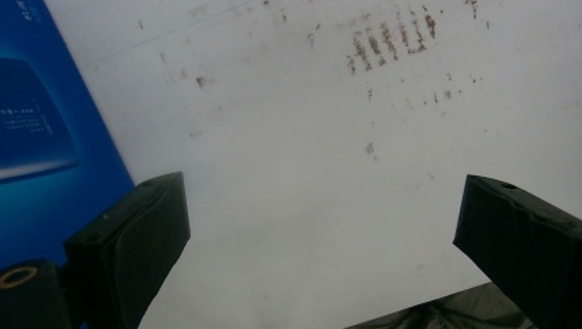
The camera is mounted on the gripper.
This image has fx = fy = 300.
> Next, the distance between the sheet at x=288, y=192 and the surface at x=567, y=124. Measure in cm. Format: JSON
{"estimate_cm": 24.1}
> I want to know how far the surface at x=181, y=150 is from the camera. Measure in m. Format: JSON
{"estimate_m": 0.242}
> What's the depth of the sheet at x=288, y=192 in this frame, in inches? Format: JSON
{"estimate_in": 10.0}
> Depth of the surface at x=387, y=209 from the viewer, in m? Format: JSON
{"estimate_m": 0.260}
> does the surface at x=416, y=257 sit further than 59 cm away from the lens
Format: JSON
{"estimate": false}
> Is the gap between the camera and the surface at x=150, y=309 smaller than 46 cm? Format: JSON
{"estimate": true}
